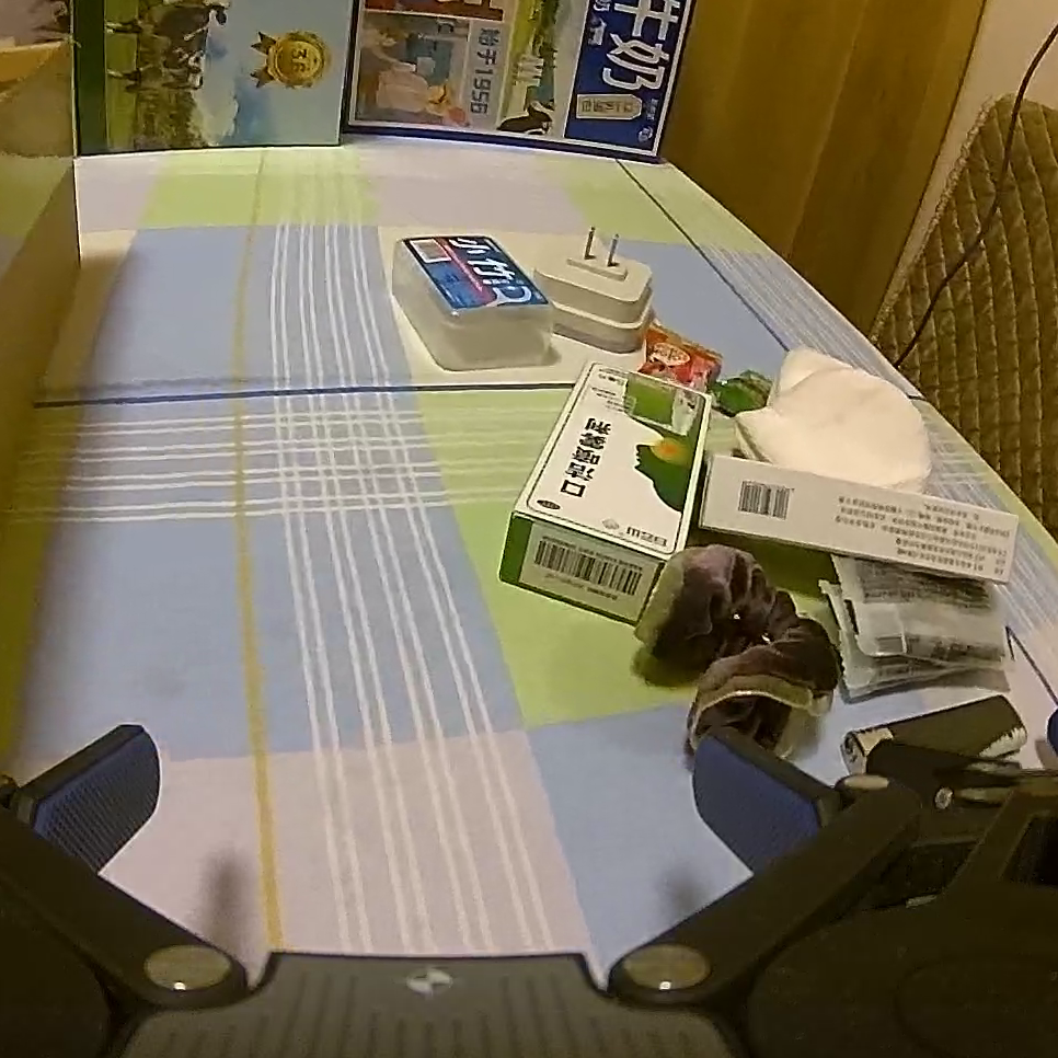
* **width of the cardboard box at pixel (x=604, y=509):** 5.6 cm
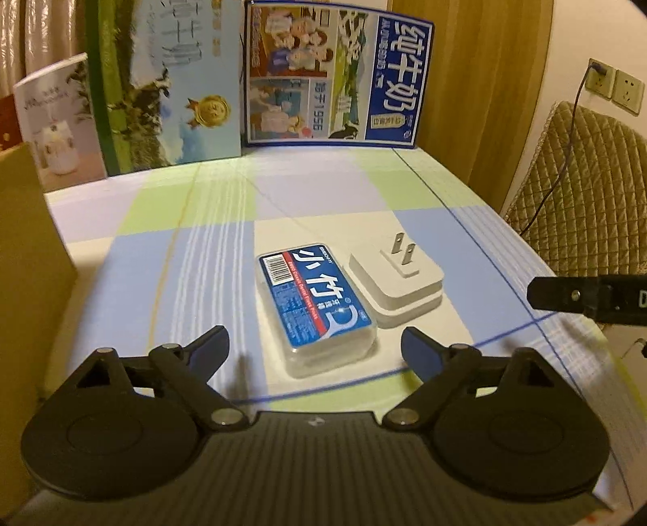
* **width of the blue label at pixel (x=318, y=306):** 4.7 cm
